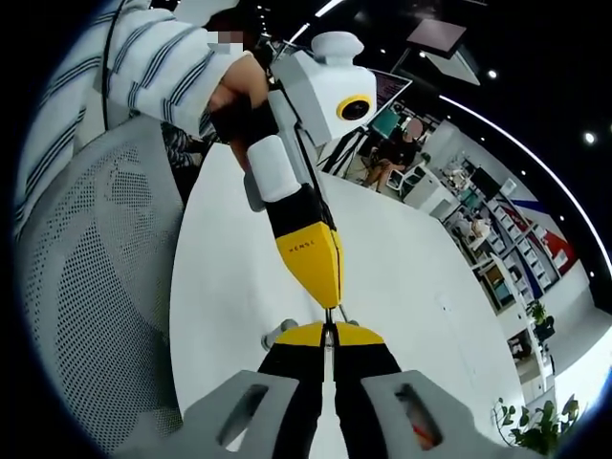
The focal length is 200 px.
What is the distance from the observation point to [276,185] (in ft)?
0.315

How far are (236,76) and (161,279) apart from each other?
251mm

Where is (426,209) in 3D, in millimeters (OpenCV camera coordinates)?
(1910, -425, 3220)

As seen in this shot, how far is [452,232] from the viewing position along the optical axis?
11.859 ft

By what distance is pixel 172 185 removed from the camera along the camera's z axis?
240 mm

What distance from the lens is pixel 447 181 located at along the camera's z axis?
12.605 ft

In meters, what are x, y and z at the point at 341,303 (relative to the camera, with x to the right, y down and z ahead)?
(0.036, 0.111, 0.307)

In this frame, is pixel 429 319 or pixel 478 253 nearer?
pixel 429 319

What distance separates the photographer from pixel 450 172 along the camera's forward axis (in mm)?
3880

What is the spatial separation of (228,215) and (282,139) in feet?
0.827

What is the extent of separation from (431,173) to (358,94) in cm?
388.9

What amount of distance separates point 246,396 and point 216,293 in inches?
8.04

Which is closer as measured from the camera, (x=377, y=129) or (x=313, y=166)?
(x=313, y=166)

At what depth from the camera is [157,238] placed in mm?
205

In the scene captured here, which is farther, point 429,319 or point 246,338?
point 429,319

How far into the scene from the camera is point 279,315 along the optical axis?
0.798 ft

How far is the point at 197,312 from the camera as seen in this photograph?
18.9 cm
